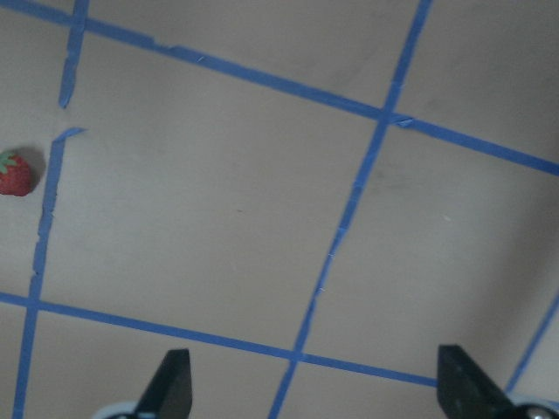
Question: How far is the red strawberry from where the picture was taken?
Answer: Looks like 30 cm.

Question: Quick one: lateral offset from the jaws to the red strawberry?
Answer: Probably 21 cm left.

